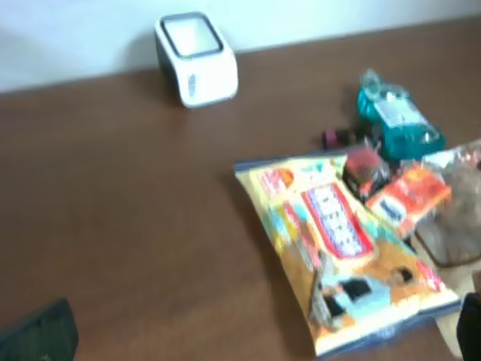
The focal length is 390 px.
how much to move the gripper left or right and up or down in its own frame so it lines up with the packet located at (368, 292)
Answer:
8.5 centimetres to the right, 15.9 centimetres down
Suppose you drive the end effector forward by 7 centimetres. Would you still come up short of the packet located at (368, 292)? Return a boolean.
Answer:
true
